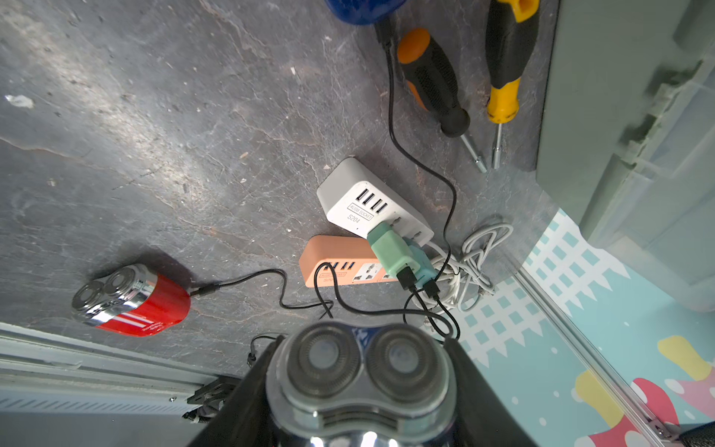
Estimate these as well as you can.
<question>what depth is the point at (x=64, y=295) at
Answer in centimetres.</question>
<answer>Its depth is about 20.0 cm.</answer>
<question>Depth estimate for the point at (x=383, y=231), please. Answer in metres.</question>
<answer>Roughly 0.243 m.</answer>
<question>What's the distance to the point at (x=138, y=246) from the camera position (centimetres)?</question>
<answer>About 19.7 cm.</answer>
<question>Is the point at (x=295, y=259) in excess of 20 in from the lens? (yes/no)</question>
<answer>no</answer>
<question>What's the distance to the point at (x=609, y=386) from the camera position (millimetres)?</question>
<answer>It's roughly 624 mm from the lens.</answer>
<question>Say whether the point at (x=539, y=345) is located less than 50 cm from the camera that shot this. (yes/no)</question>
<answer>no</answer>
